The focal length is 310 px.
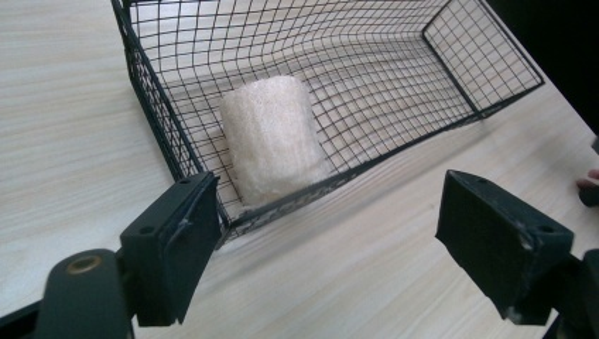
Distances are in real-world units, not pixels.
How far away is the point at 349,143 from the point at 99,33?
0.752 ft

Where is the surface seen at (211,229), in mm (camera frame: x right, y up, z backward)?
(-26, -18, -91)

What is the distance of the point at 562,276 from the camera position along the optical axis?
62 millimetres

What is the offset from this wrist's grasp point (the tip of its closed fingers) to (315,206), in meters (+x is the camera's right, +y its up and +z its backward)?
(0.004, -0.024, -0.136)

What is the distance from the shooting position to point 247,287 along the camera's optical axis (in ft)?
0.672

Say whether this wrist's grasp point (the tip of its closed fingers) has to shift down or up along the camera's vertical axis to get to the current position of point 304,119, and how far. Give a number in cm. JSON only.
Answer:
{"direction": "up", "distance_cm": 3.9}

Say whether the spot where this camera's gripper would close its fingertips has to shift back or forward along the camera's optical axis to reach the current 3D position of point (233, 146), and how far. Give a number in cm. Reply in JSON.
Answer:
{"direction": "forward", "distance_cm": 9.1}

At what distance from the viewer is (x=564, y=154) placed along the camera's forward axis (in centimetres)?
43.1

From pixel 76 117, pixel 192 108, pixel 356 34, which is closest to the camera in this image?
pixel 76 117

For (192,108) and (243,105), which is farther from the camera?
(192,108)

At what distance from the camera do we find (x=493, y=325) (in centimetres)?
26.5

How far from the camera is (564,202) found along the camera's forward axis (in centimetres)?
38.1

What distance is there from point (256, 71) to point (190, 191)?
0.225 metres

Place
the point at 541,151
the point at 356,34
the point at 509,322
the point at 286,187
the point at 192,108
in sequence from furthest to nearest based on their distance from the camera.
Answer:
the point at 541,151
the point at 356,34
the point at 509,322
the point at 192,108
the point at 286,187

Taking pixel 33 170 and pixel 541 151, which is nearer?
pixel 33 170

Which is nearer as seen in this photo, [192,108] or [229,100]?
[229,100]

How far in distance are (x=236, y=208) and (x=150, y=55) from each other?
0.477 feet

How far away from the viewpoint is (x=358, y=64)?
1.125 feet

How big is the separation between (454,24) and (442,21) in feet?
0.080

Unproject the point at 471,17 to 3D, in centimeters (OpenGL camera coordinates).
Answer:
(27.4, 23.9, -47.9)

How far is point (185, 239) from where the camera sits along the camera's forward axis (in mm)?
73

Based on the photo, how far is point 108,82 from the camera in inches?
8.95

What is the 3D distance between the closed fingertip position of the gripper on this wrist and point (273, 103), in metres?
0.103

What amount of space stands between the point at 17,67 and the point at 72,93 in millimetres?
37

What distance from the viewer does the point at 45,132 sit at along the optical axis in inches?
7.81

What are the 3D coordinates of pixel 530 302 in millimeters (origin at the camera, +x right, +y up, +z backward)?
(50, -29, -66)

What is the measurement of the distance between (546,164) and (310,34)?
0.352 m
